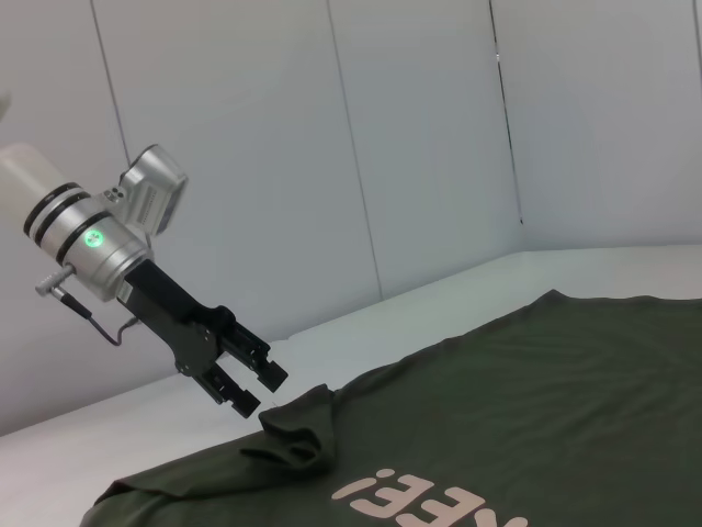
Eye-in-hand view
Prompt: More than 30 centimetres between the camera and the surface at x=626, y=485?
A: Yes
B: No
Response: A

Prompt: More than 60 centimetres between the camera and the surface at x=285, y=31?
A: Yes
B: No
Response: A

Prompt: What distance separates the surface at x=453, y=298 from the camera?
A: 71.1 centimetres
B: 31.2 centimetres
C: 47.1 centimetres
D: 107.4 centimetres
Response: D

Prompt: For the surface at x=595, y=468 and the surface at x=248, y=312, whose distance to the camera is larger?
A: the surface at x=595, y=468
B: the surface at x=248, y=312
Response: B

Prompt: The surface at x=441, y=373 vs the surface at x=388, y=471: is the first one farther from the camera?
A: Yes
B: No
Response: A

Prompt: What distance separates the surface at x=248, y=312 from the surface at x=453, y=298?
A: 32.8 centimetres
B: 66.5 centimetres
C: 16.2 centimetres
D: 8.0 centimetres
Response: A

